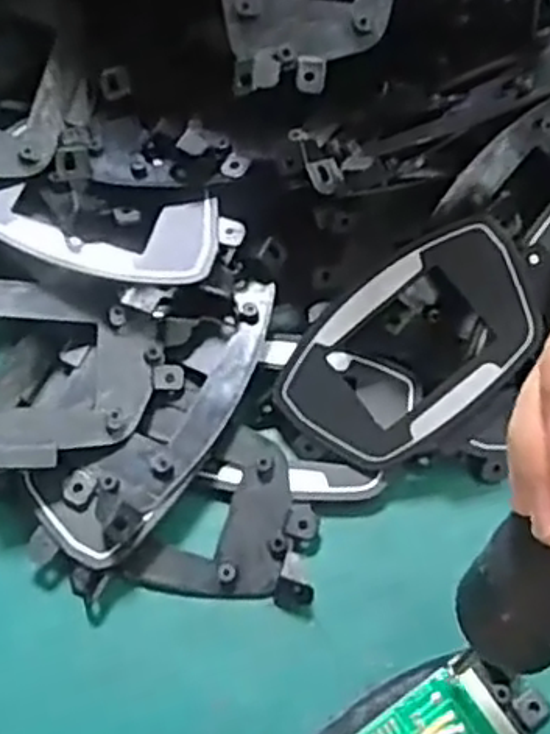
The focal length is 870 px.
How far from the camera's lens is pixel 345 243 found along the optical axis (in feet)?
1.155

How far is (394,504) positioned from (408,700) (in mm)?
67

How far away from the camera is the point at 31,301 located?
0.333 m

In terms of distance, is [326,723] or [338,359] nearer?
[326,723]

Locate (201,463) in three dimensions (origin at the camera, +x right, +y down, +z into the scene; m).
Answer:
(-0.027, 0.035, 0.328)

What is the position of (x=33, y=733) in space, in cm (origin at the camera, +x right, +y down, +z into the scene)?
(-7.9, 12.0, 30.3)

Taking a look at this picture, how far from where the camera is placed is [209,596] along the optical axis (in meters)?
0.320

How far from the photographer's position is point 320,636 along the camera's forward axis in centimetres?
31.3

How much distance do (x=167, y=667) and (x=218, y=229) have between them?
15.9cm

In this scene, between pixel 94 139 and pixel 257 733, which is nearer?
pixel 257 733

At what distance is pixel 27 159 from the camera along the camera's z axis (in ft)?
1.110

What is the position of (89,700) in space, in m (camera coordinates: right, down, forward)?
(-0.062, 0.112, 0.308)

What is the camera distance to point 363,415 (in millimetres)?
327

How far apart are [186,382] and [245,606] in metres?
0.085

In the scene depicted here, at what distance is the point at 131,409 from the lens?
0.326 metres

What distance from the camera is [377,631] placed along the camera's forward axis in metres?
0.312

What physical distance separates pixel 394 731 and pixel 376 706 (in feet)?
0.037

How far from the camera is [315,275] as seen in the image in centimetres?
35.0

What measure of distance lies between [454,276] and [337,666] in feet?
0.464

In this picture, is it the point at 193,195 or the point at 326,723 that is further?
the point at 193,195

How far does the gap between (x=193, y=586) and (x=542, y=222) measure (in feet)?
0.596
